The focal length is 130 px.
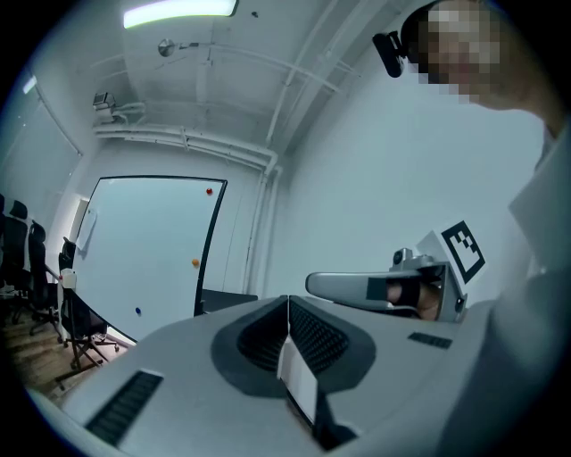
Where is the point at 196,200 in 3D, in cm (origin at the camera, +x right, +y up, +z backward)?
(-42.5, 13.4, -57.1)

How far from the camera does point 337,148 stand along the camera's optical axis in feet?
3.623

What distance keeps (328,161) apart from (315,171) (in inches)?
8.83

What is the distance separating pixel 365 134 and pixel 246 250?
1.679 metres

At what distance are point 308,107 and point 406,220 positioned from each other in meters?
1.844

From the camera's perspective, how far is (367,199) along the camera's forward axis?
746 mm

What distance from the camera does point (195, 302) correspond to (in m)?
0.450

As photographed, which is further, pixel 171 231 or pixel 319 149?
pixel 319 149

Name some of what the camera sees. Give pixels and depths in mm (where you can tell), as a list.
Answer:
- whiteboard (152, 242)
- blue magnet (137, 311)
- red magnet (209, 190): 586 mm
- orange magnet (194, 261): 495 mm

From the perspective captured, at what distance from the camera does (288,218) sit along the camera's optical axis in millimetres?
1820

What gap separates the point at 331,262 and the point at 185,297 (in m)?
0.886

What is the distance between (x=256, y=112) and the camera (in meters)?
1.757

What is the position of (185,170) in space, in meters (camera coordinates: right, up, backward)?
(-1.437, 0.836, -1.579)

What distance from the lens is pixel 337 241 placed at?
0.915 m

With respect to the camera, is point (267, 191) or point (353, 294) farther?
point (267, 191)

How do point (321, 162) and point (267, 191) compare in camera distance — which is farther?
point (267, 191)

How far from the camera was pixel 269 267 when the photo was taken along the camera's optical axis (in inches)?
66.50

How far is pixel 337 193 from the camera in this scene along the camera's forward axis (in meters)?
1.014
